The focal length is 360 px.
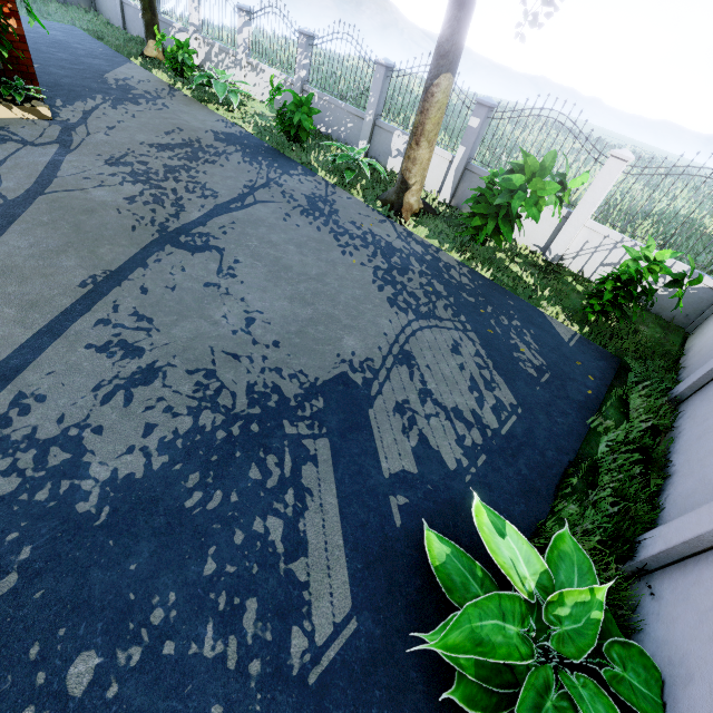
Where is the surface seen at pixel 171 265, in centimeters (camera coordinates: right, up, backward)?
(-264, 129, -507)

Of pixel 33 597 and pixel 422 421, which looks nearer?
pixel 33 597

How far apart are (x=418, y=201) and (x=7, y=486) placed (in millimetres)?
8647

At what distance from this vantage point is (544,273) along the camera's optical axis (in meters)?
8.36

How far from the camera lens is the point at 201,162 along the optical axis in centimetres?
806

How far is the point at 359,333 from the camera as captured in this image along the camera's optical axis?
16.5 ft

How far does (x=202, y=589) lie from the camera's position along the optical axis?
251 cm

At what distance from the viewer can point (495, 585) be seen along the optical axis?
2676 mm

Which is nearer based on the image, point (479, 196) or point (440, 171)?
point (479, 196)

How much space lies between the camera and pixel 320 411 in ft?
12.7

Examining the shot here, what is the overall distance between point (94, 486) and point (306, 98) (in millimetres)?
9583

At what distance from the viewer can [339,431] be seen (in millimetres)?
3754

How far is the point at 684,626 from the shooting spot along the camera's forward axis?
2.53m

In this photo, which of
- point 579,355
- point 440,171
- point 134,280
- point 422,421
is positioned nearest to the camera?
point 422,421

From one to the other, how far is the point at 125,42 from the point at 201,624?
2143 cm

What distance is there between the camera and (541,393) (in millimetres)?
5082

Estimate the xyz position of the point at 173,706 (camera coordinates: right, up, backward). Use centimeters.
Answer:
(-107, -205, -208)

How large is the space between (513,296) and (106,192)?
7.62m

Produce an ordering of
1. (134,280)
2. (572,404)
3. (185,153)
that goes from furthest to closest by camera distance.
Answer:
(185,153) → (572,404) → (134,280)

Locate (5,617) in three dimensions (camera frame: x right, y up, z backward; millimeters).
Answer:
(-2141, -1592, -2172)

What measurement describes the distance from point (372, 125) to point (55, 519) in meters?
11.7

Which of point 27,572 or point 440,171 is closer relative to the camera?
point 27,572

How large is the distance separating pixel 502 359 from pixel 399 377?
1913 millimetres
